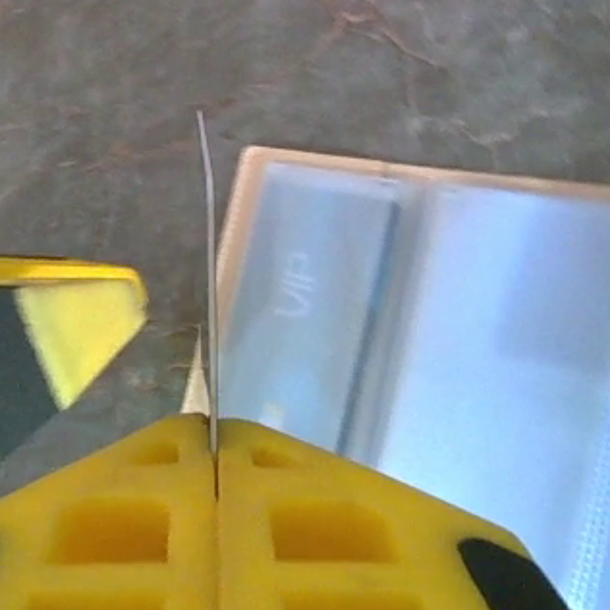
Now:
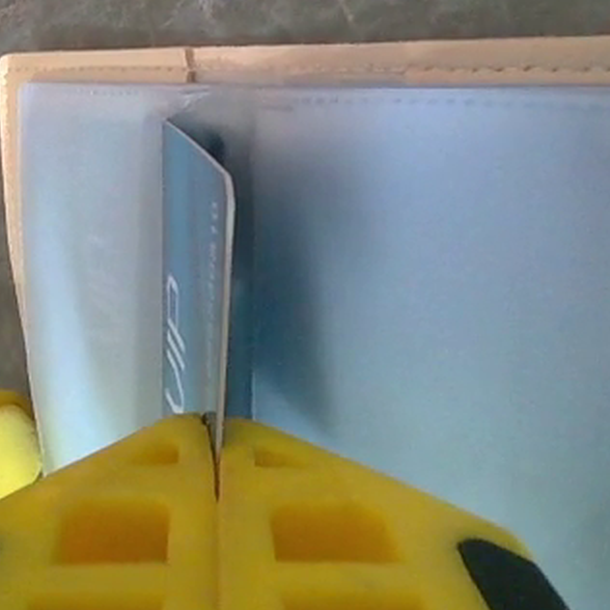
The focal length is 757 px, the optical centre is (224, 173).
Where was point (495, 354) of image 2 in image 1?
[527, 320]
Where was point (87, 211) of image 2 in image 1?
[298, 213]
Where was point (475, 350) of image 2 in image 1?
[518, 317]
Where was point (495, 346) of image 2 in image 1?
[528, 316]
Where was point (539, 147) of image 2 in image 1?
[572, 237]
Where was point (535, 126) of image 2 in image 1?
[572, 228]
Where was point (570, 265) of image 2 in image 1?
[572, 286]
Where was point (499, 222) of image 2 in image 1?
[545, 264]
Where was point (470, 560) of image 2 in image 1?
on the gripper
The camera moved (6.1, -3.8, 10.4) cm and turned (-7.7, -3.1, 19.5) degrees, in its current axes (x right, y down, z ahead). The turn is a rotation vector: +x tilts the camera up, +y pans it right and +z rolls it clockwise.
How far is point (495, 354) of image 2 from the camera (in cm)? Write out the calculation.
Same point in image 1: (527, 320)
Lens distortion: small
With the camera's turn undone = (527, 320) rotated by (7.7, 3.1, -19.5) degrees = (588, 103)
Shift in y = 103 - 354 = -251 px
Pixels from centre = 103 - 173 = -70 px
Depth = (focal length · move down - pixels from centre · move ahead) / shift = (757 · (-3.8) - (-70) · 10.4) / (-251) = (-2876.6 - (-728)) / (-251) = -2148.6 / (-251) = 8.6 cm
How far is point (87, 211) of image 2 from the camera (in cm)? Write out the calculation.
Same point in image 1: (298, 213)
Lens distortion: small
With the camera's turn undone = (298, 213) rotated by (7.7, 3.1, -19.5) degrees = (331, 79)
Shift in x = 331 - 87 = 244 px
Pixels from centre = 331 - 224 = 107 px
Depth = (focal length · move right - pixels from centre · move ahead) / shift = (757 · 6.1 - 107 · 10.4) / 244 = (4617.7 - 1112.8) / 244 = 3504.9 / 244 = 14.4 cm
